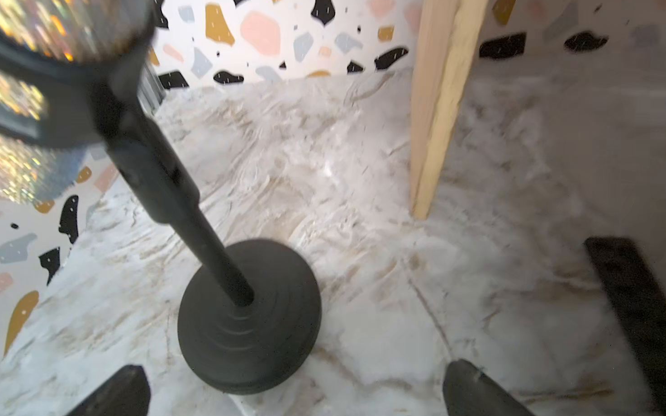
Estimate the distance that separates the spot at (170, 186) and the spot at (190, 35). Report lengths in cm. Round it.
I get 41 centimeters.

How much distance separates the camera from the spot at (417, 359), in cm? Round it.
I'd say 21 centimeters.

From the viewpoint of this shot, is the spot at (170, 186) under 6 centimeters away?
Nope.

